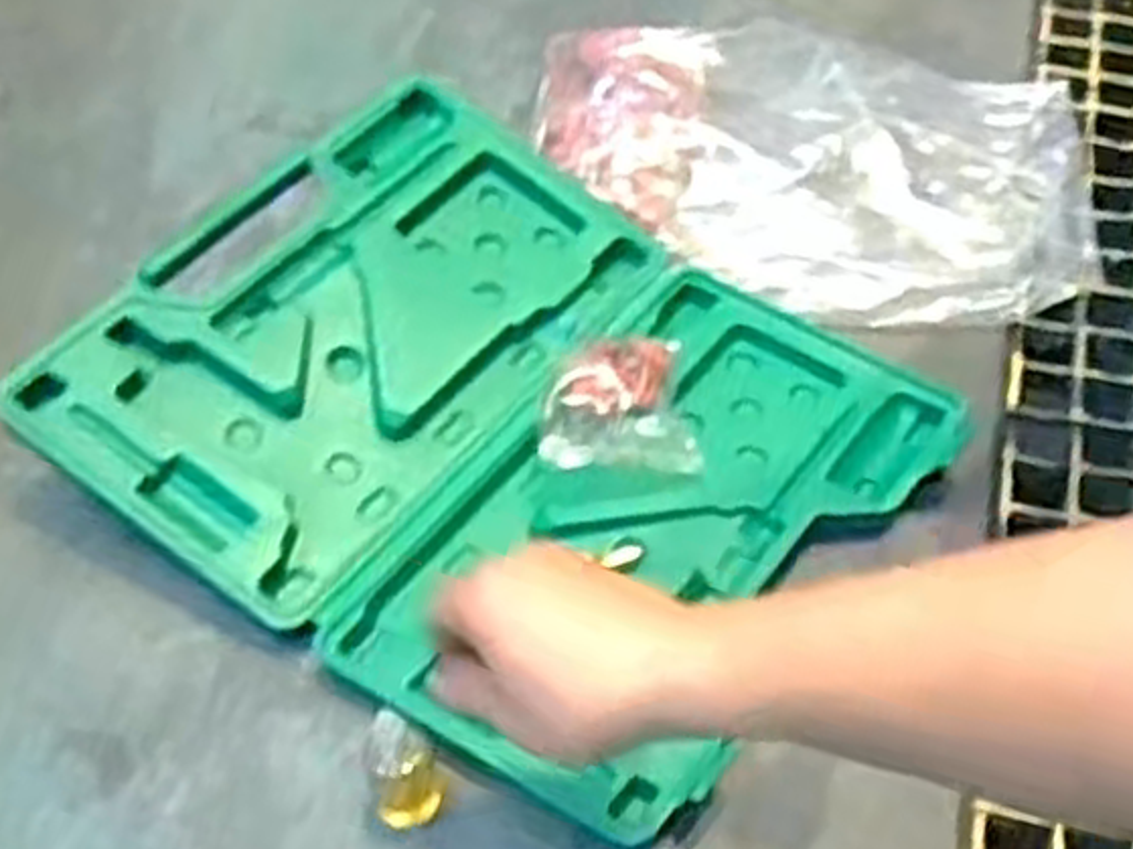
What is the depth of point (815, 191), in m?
0.926
